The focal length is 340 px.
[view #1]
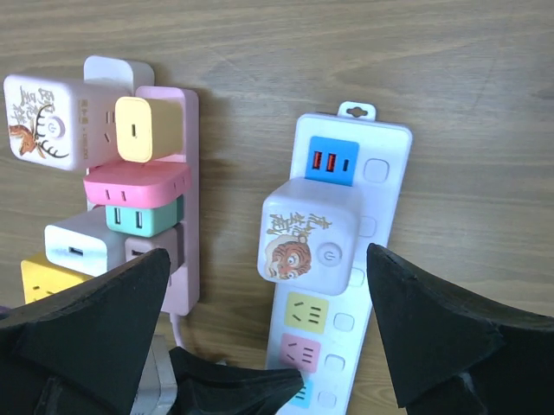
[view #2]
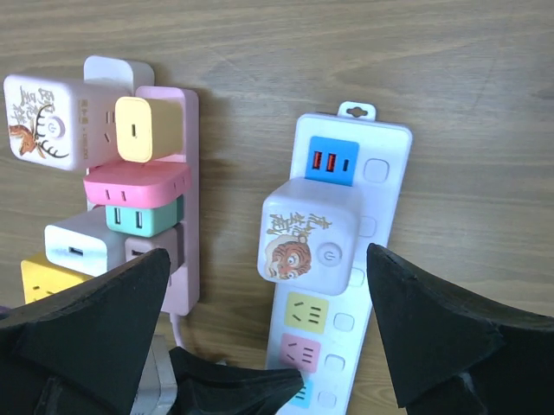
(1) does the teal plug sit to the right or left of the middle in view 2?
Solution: Left
